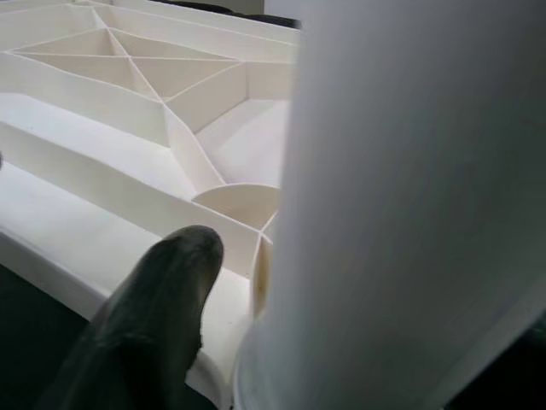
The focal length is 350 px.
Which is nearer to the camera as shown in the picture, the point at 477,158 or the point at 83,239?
the point at 477,158

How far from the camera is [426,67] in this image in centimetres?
4.8

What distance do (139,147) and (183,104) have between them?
40mm

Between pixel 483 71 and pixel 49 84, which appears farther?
pixel 49 84

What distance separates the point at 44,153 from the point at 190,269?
0.129 m

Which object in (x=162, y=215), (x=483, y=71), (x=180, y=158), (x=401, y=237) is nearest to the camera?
(x=483, y=71)

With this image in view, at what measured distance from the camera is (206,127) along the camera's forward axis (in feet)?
0.719

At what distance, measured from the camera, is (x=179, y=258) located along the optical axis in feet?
0.230

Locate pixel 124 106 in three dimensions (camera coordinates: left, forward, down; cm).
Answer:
(8.8, 20.0, -5.7)

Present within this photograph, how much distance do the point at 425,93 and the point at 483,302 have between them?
0.137ft

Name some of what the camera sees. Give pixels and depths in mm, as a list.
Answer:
- leg (409, 213): 64 mm

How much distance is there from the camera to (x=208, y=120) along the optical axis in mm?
223

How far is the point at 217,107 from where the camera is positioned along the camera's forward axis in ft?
0.759

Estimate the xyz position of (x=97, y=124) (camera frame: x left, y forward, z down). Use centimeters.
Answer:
(11.1, 21.4, -5.0)

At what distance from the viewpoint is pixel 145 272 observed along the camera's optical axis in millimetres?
64

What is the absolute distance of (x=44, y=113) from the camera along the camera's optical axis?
21.7 cm

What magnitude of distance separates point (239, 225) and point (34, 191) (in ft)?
0.366

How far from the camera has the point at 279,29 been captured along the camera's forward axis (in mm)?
303
